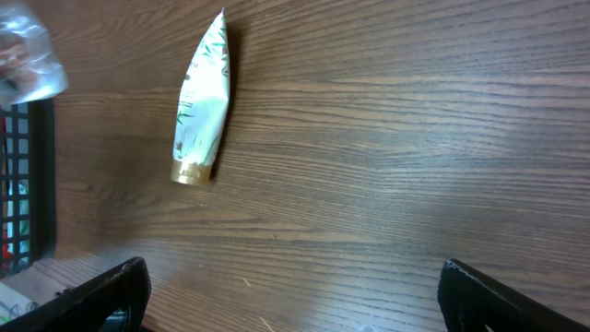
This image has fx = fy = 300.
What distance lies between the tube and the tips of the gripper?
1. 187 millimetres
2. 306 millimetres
2.
